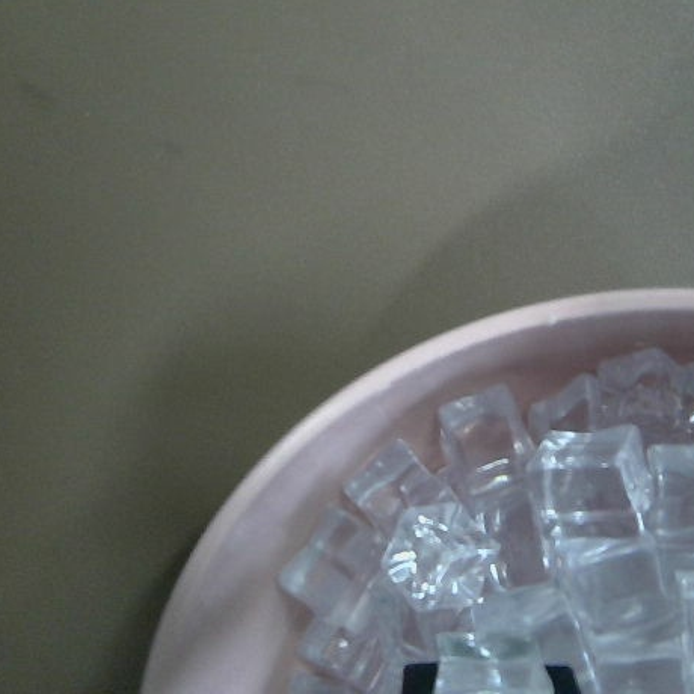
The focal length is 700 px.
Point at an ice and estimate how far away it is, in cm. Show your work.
Pixel: (479, 663)
Endpoints: (439, 663), (543, 663)
Size in pixels = 543 - 439 = 104 px
Physical size ≈ 2.1 cm
Distance from the camera = focal length · physical size / size in pixels = 700 · 2.1 / 104 = 14.1 cm
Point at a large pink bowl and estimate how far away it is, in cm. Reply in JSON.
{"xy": [231, 626], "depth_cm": 16.6}
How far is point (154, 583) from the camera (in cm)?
23.7
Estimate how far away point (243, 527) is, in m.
0.14
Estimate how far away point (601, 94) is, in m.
0.21
